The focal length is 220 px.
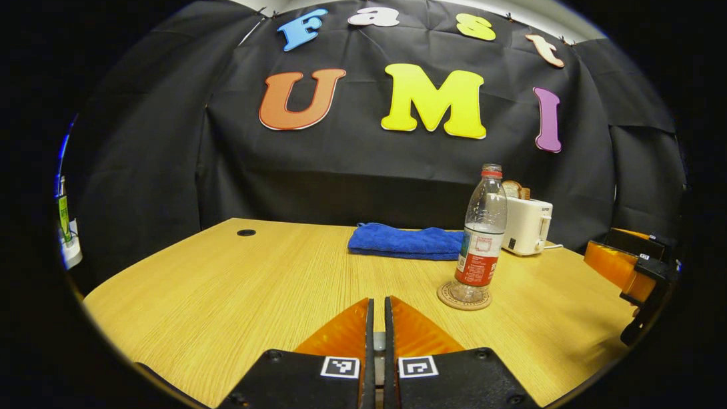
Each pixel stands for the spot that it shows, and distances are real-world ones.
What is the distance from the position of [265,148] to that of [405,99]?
503mm

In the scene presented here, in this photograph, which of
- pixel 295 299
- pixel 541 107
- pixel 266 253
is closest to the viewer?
pixel 295 299

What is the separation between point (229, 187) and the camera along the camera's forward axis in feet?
2.234

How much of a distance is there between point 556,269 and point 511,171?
0.418 metres

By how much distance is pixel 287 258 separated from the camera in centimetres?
40.4

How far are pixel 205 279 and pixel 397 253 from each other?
1.279ft

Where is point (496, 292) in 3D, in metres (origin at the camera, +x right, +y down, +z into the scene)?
(0.223, 0.169, 0.281)

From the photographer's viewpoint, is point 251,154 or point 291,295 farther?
point 251,154

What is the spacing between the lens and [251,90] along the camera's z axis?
0.644 metres

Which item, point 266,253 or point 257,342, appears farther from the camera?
point 266,253

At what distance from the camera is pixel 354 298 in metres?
0.284

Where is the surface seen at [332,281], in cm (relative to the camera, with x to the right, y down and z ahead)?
(-5.3, 14.5, 33.1)

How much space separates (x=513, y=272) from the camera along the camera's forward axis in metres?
0.349

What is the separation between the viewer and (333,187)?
669mm

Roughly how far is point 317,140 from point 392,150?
247mm

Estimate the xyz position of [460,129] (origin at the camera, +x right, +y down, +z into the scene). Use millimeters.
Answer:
(312, -283, 609)

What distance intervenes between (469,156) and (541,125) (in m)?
0.369

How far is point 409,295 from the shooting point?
297 millimetres

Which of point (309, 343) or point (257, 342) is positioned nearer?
point (309, 343)

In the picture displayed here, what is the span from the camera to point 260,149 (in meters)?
0.659

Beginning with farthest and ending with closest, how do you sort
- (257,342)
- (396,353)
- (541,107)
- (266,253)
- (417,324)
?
1. (541,107)
2. (266,253)
3. (257,342)
4. (417,324)
5. (396,353)

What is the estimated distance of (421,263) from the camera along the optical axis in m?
0.420

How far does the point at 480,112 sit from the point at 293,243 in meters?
0.742
